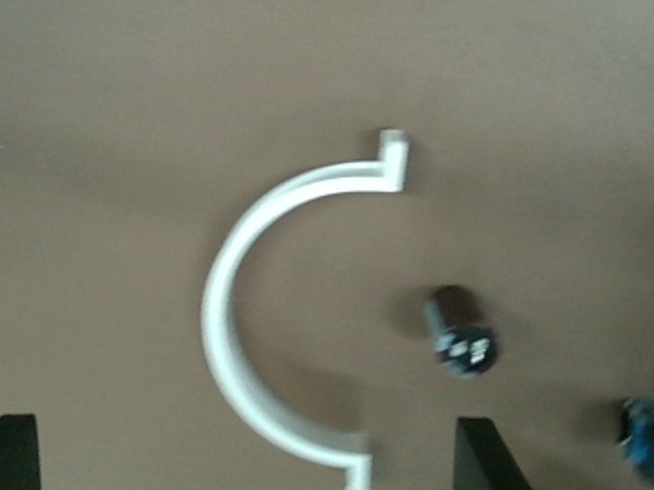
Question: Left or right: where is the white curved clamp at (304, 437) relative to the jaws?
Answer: right

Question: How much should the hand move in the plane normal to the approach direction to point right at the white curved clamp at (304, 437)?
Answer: 1.7 centimeters to the right; 9.1 centimeters down

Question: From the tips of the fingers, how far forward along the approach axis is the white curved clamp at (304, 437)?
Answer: 21.2 centimeters

